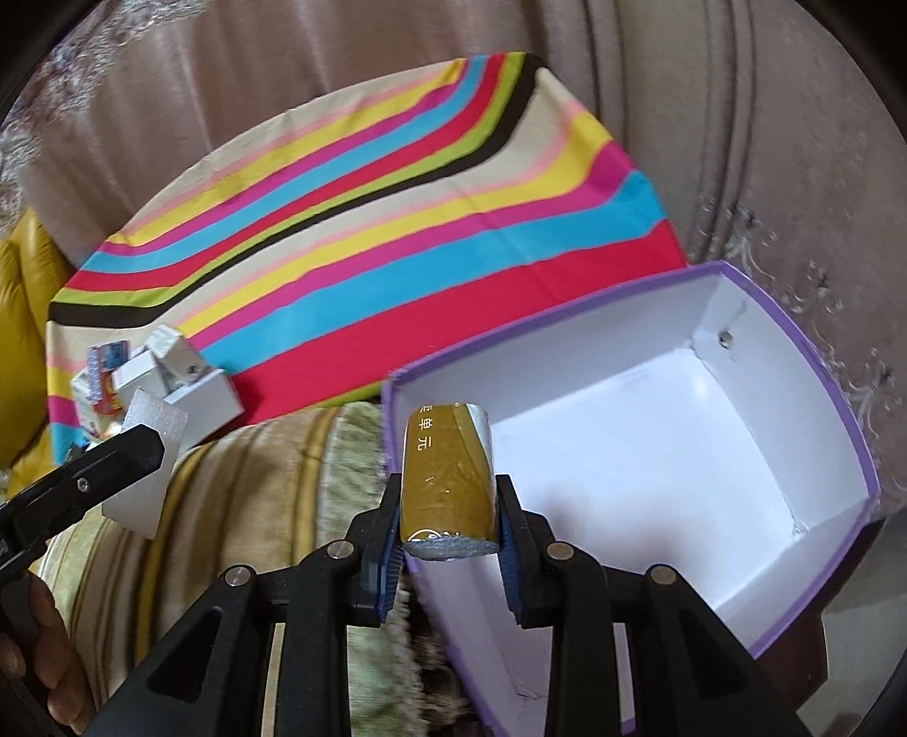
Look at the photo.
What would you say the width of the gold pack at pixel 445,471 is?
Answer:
2.7 centimeters
